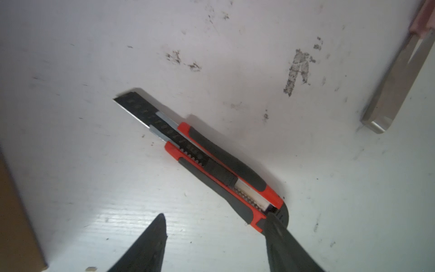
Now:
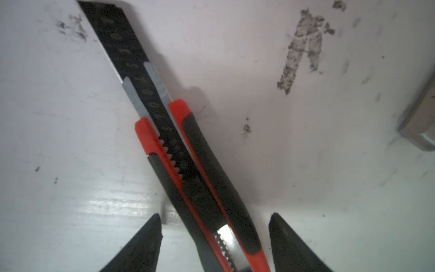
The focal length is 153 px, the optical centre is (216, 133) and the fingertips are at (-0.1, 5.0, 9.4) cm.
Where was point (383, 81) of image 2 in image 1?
[347, 90]
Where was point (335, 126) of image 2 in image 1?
[320, 117]
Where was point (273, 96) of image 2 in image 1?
[281, 97]
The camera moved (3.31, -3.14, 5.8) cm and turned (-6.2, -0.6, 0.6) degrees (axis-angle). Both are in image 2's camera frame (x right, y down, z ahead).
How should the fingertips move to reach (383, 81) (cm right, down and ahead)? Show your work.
Same point in image 1: (347, 90)
Lens distortion: small
Corrected for the turn = (347, 90) rotated by (6.2, 0.6, -0.6) degrees = (354, 70)
Disparity in x = 354 − 383 = -29 px
Pixels from centre = 354 − 216 = 138 px
Depth = (focal length × move right − pixels from centre × move ahead) ÷ disparity = (153 × 3.31 − 138 × 5.8) ÷ (-29) = (506.43 − 800.4) ÷ (-29) = -293.97 ÷ (-29) = 10.1 cm
Right of the camera ≈ 11.1 cm
Down from the camera ≈ -3.3 cm
From the fingertips = (right, down, depth) − fingertips = (11.1, -3.3, 10.1) − (-0.1, 5.0, 9.4) = (11.2, -8.3, 0.7) cm
Between the fingers? no
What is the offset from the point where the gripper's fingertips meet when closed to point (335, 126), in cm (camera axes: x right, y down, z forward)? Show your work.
Same point in image 1: (320, 117)
Lens distortion: small
Corrected for the turn = (320, 117) rotated by (6.2, 0.6, -0.6) degrees = (324, 99)
Disparity in y = 99 − 126 = -27 px
Pixels from centre = 99 − 133 = -34 px
Depth = (focal length × move down − pixels from centre × move ahead) ÷ disparity = (153 × (-3.14) − (-34) × 5.8) ÷ (-27) = (-480.42 − (-197.2)) ÷ (-27) = -283.22 ÷ (-27) = 10.5 cm
Right of the camera = (x − centre x) × depth ÷ focal length = (335 − 216) × 10.5 ÷ 153 = 8.2 cm
Down from the camera = (y − centre y) × depth ÷ focal length = (126 − 133) × 10.5 ÷ 153 = -0.5 cm
From the fingertips = (right, down, depth) − fingertips = (8.2, -0.5, 10.5) − (-0.1, 5.0, 9.4) = (8.3, -5.5, 1.1) cm
Between the fingers? no
